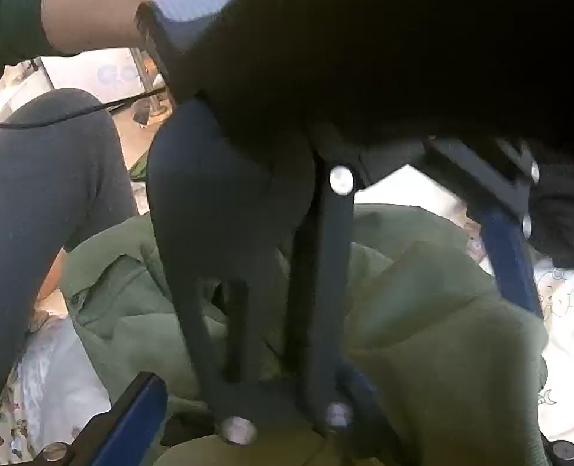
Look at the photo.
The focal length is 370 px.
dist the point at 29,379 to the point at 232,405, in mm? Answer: roughly 366 mm
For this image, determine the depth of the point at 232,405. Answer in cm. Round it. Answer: roughly 9 cm
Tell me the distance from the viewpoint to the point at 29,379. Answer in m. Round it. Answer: roughly 0.31 m
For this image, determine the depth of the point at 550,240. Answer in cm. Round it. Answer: roughly 29 cm
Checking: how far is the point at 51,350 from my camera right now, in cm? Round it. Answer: roughly 33 cm
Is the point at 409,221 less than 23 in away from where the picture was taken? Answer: yes
